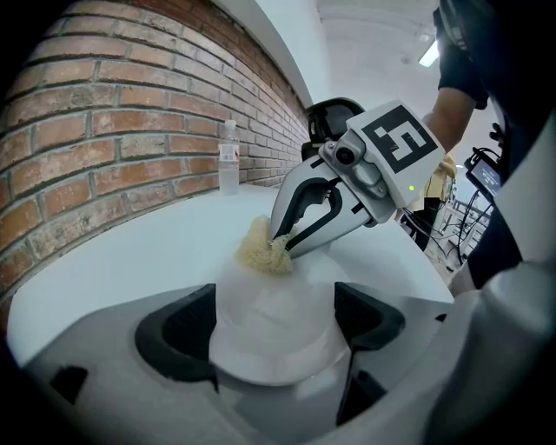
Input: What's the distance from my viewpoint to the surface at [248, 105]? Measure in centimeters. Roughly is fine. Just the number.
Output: 46
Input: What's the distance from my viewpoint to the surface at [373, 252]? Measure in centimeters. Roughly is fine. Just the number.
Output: 18
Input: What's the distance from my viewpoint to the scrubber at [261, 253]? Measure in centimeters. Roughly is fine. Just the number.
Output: 13
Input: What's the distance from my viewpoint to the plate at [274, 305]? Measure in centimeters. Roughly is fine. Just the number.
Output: 11
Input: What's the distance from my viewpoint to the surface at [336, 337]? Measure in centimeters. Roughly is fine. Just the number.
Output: 8
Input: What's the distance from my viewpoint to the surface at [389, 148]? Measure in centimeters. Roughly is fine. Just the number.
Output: 8
